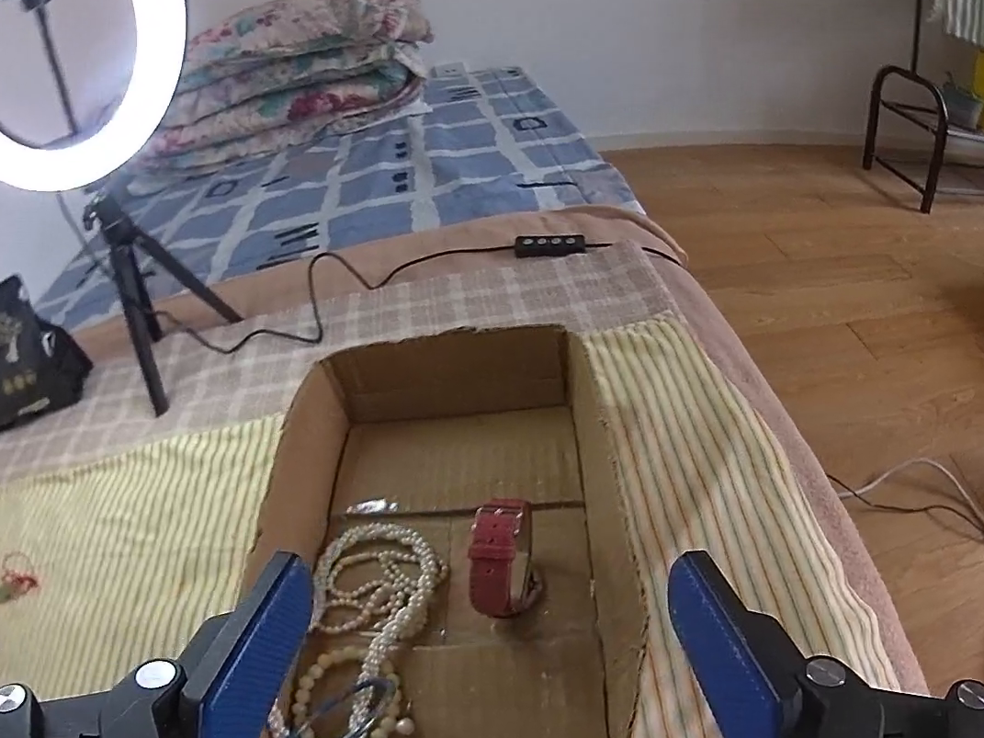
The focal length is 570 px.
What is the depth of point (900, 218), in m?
1.170
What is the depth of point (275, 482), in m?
0.286
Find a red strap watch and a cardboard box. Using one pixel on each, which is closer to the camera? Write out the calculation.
Red strap watch: pixel (503, 578), depth ~ 24.0 cm
Cardboard box: pixel (422, 429), depth ~ 37.5 cm
Comparison: 24.0 < 37.5
Closer to the camera: red strap watch
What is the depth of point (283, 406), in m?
0.424
